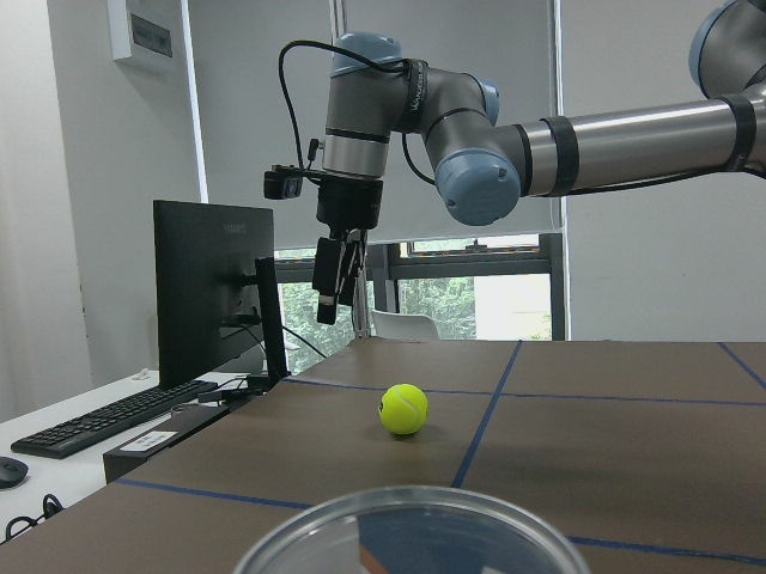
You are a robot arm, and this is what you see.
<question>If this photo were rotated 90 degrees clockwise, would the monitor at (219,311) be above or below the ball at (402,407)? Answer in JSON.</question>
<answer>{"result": "above"}</answer>
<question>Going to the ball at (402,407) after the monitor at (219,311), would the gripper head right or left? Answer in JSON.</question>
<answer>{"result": "right"}</answer>
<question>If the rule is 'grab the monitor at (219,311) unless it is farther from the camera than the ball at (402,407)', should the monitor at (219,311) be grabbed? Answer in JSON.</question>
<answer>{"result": "no"}</answer>
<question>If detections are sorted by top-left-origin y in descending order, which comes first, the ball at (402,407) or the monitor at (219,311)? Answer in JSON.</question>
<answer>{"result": "the ball"}</answer>
